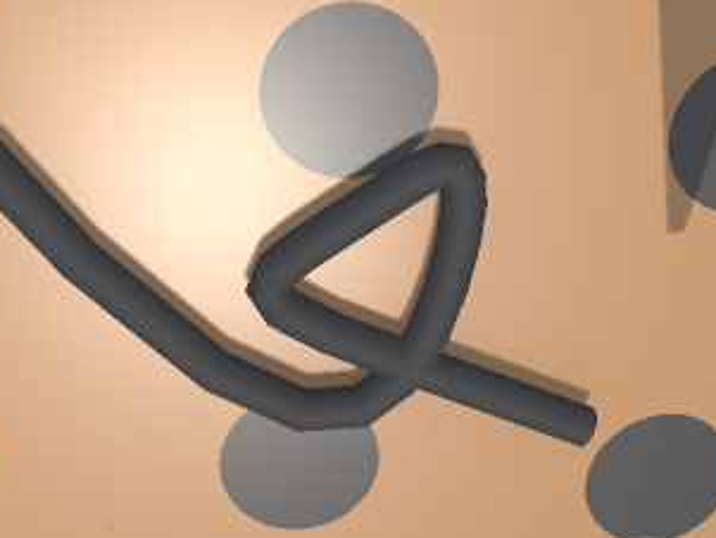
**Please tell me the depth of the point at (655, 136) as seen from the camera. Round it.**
Looks like 16 centimeters.

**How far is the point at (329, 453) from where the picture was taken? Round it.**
Depth: 18 centimeters.

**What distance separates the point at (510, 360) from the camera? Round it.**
18 centimeters or so.

